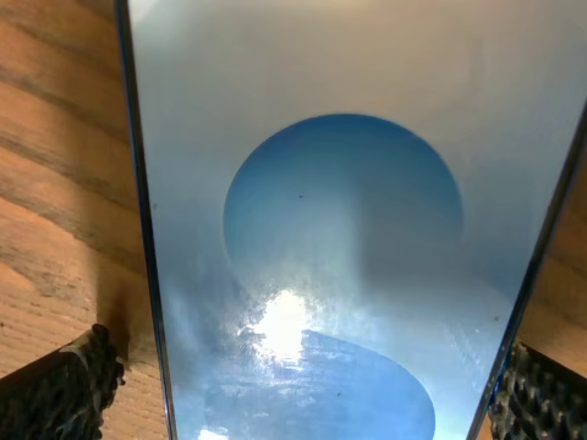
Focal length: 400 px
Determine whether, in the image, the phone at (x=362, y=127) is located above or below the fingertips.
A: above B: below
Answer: A
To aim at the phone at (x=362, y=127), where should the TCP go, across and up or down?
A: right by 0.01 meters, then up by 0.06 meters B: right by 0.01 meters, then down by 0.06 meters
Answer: A
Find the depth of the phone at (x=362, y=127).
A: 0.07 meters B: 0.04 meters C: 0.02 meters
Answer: A
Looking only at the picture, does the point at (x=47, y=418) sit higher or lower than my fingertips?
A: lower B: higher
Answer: A
